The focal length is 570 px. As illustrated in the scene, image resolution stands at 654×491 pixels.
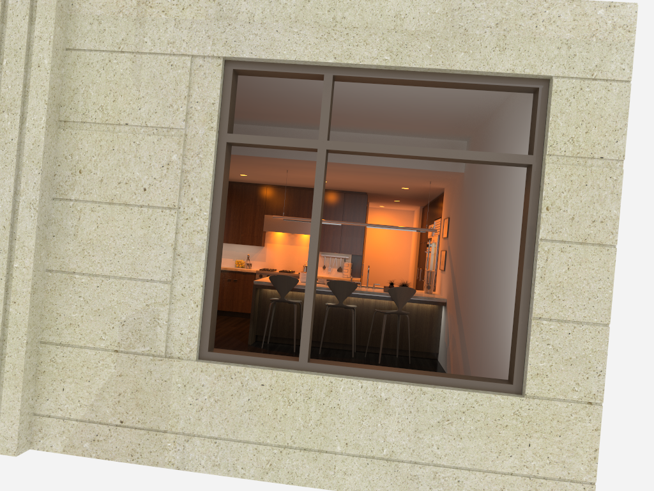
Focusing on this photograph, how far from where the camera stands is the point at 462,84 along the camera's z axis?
4.03 meters

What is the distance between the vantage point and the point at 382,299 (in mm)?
7891

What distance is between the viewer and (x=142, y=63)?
414cm

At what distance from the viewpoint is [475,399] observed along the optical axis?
12.7 ft

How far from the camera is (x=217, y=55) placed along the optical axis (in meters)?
4.08

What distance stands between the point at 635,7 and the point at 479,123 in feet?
8.14

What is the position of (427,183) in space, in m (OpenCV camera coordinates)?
(1.54, -0.96, 8.69)

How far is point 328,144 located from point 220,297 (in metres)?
7.18

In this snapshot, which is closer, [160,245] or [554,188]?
[554,188]

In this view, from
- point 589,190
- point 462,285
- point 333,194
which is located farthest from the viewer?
point 333,194

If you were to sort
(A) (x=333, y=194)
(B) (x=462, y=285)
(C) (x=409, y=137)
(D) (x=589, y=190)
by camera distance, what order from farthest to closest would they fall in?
1. (A) (x=333, y=194)
2. (C) (x=409, y=137)
3. (B) (x=462, y=285)
4. (D) (x=589, y=190)

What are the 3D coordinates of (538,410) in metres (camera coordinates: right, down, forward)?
(1.44, 1.12, 3.85)

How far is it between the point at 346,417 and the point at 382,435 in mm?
275

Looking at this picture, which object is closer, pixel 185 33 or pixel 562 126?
pixel 562 126

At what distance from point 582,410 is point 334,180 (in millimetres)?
6229

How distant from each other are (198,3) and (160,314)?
2.26 metres

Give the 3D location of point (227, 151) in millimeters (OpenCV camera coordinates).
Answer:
(-738, -691, 4181)

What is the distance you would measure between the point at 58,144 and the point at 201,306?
63.6 inches

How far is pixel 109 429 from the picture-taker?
13.6 ft

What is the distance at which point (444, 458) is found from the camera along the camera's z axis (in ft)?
12.8

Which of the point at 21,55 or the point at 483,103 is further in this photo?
the point at 483,103

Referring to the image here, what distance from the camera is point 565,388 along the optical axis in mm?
3839

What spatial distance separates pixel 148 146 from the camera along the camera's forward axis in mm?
4128
